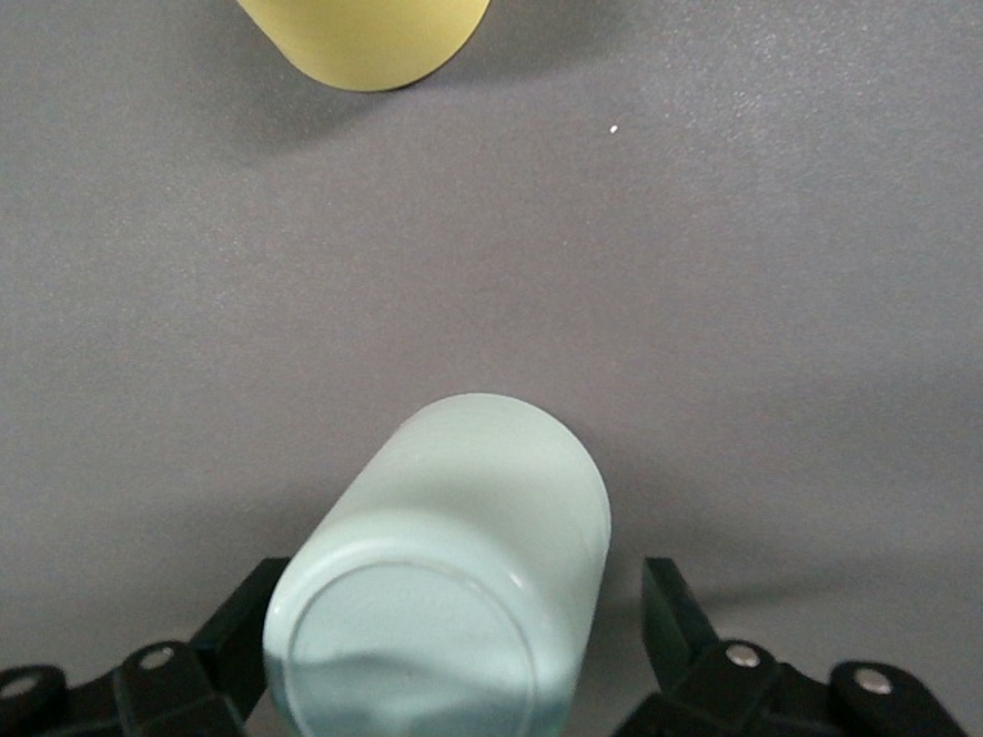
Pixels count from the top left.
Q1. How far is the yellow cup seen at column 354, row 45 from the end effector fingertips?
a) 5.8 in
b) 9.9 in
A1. a

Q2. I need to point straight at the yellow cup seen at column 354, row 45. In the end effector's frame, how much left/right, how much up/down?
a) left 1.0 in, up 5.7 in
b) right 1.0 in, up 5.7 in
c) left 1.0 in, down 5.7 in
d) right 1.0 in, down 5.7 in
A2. a

